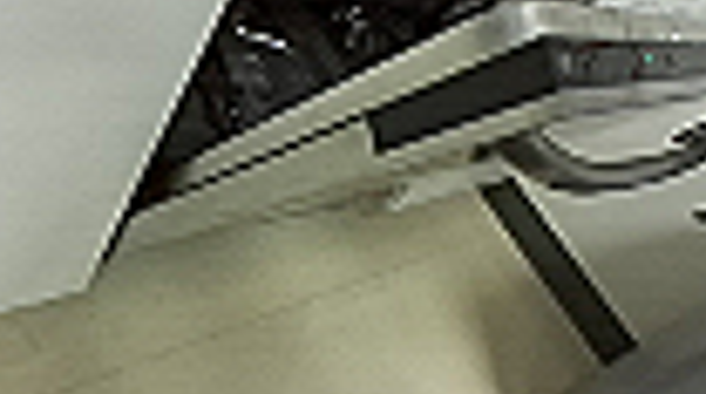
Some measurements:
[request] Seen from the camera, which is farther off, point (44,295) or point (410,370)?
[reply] point (410,370)
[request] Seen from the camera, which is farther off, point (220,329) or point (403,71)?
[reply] point (220,329)
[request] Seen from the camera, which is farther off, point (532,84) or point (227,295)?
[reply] point (227,295)
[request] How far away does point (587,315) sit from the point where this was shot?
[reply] 1549 millimeters
